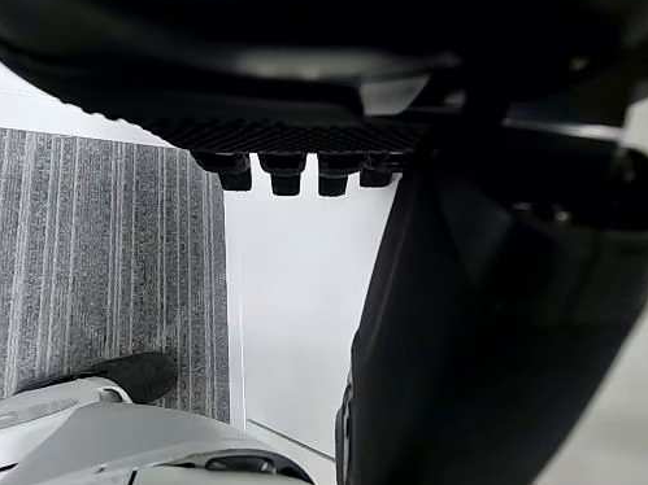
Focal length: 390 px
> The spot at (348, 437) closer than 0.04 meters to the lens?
Nope
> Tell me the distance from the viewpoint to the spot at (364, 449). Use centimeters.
6.1 centimeters.
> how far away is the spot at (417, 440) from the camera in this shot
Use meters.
It's about 0.054 meters away.
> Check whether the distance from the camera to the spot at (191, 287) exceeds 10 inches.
Yep
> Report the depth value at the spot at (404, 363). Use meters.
That's 0.055 meters.
